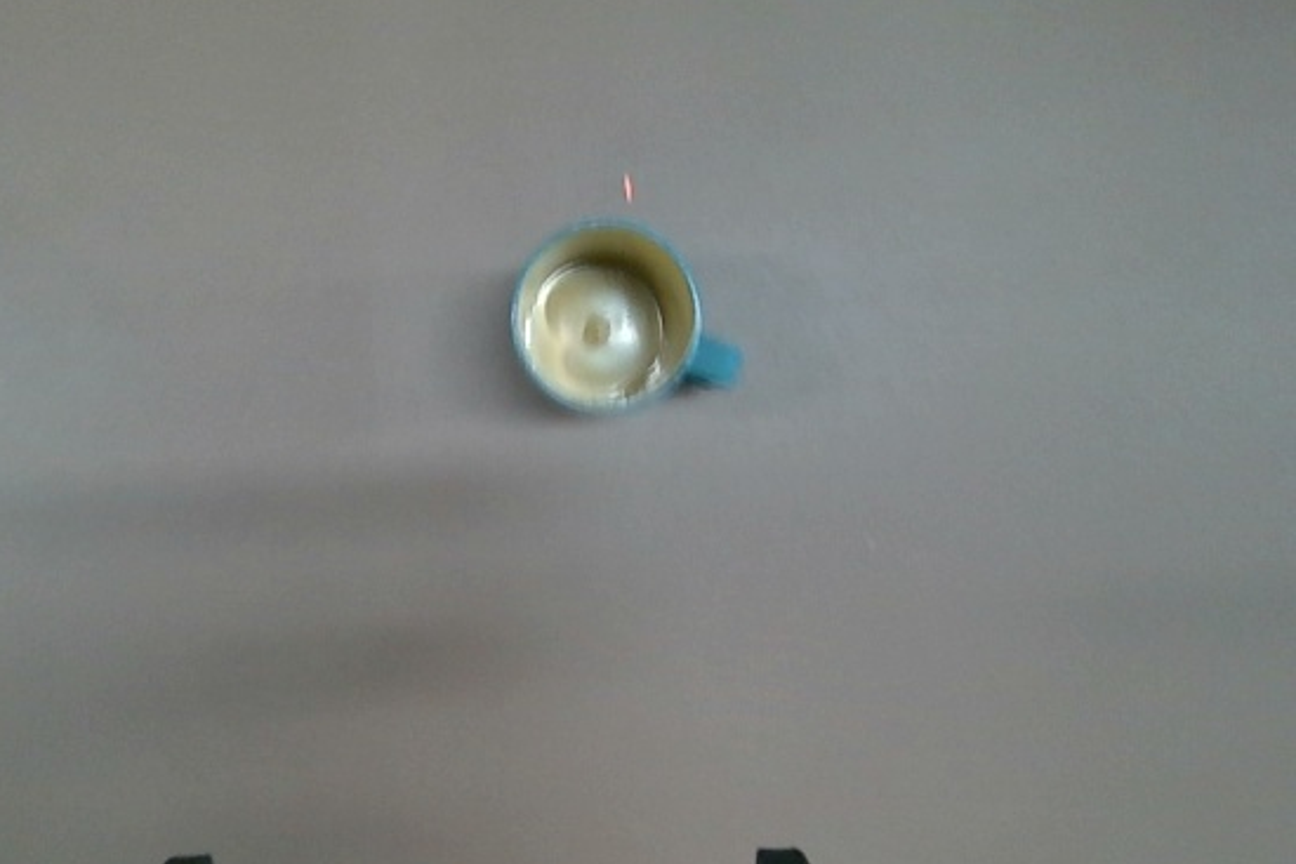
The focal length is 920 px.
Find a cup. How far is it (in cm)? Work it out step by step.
Position in the image: (606, 333)
Edges: (556, 237), (655, 399)
Size in the image = √((655 - 556)² + (399 - 237)²) = 190 px
Actual size ≈ 9.4 cm
Distance from the camera = focal length · actual size / size in the image = 920 · 9.4 / 190 = 45.5 cm
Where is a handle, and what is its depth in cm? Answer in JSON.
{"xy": [717, 361], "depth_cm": 47.0}
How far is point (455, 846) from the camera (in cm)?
53.1
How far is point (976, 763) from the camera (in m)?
0.516
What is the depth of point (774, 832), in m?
0.525
